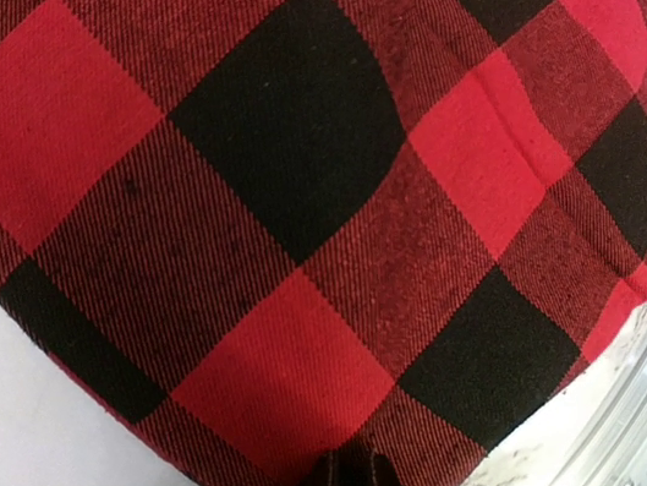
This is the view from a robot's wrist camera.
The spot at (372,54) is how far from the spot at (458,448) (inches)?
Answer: 4.0in
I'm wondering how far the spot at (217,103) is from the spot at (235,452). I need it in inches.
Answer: 3.0in
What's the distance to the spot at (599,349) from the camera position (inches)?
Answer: 4.4in
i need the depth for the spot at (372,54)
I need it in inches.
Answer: 3.3in
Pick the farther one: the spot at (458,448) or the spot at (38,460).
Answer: The spot at (458,448)
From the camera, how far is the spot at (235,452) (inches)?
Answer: 3.3in
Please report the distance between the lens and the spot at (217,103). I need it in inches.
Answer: 3.1in
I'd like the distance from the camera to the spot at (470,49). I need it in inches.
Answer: 3.7in
